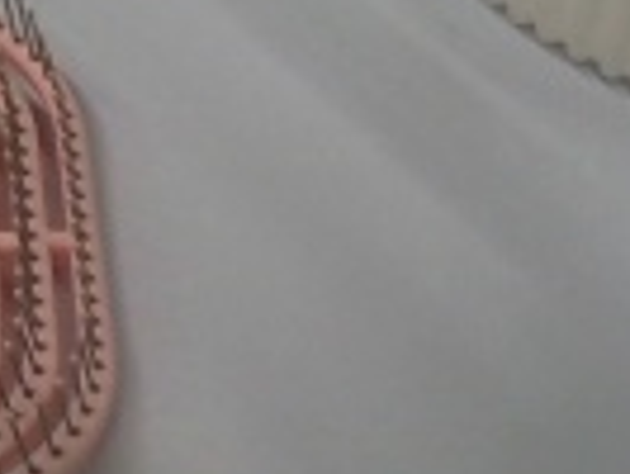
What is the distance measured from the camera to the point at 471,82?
22.1 cm

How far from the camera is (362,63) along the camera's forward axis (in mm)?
224

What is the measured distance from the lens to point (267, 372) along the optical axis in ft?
0.598

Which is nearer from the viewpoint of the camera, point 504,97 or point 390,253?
point 390,253

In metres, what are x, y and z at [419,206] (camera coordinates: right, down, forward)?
(0.019, -0.006, 0.203)

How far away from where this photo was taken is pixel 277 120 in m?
0.214

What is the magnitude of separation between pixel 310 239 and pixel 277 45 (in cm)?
5.1

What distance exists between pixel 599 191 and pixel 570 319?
2.9 cm

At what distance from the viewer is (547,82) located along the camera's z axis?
0.222 m

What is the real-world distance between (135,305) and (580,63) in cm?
10.5

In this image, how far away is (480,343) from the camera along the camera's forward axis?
0.187 meters

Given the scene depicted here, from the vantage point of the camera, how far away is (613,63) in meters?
0.217

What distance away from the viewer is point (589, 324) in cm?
19.0

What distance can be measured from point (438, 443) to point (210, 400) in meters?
0.039

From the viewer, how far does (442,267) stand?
0.196 metres

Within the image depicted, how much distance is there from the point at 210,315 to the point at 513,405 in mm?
54

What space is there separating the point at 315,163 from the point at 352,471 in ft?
0.212

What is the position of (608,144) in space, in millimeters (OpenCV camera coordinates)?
(56, -18, 213)

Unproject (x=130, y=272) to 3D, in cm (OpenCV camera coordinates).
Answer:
(-3.5, 0.7, 19.3)
